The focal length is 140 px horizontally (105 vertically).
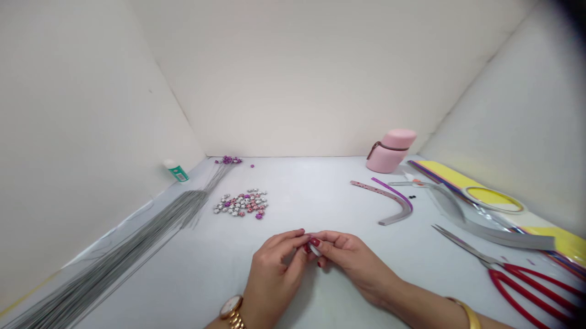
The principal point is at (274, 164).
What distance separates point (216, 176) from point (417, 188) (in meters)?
0.564

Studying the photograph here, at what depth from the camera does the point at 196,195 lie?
37.3 centimetres

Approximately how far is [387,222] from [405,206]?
0.079 m

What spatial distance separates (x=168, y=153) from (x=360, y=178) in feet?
1.916

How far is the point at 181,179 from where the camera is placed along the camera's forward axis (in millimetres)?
411

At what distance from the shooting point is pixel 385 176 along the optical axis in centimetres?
42.5

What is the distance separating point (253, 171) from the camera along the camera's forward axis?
18.42 inches

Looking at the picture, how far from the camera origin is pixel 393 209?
0.318 metres

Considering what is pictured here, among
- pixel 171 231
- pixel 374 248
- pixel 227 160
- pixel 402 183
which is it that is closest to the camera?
pixel 374 248

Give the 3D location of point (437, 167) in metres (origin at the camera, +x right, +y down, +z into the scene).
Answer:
(0.704, 0.017, 0.617)

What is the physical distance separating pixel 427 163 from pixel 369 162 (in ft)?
1.477

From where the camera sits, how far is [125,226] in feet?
0.993

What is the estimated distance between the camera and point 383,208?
321mm

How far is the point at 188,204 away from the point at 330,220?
0.331m

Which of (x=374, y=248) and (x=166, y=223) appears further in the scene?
(x=166, y=223)

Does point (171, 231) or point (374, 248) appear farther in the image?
point (171, 231)

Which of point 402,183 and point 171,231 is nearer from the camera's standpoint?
point 171,231

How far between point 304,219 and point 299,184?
129 mm

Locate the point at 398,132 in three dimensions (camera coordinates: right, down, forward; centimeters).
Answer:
(32.1, -11.1, 37.3)

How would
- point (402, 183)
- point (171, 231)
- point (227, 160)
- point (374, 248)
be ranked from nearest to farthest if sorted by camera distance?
point (374, 248) < point (171, 231) < point (402, 183) < point (227, 160)

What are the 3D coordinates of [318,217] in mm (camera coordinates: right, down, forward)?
(92, 152, 308)

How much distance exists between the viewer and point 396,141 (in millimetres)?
378

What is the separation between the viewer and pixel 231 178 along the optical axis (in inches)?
17.07
